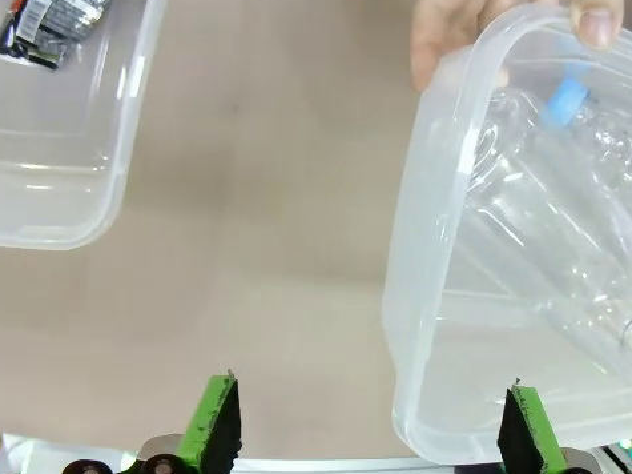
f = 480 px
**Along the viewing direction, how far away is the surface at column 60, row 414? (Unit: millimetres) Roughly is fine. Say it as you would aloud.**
Four hundred four millimetres.

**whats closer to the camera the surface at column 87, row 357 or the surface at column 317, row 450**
The surface at column 87, row 357.

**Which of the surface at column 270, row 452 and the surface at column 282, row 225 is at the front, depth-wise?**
The surface at column 282, row 225.

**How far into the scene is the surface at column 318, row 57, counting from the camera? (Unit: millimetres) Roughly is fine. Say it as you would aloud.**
Three hundred forty-six millimetres.

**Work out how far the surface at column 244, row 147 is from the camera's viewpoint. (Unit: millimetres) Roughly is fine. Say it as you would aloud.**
Three hundred sixty millimetres.

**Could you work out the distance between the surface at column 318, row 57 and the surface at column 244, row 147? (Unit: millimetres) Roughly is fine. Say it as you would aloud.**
Eighty-seven millimetres.

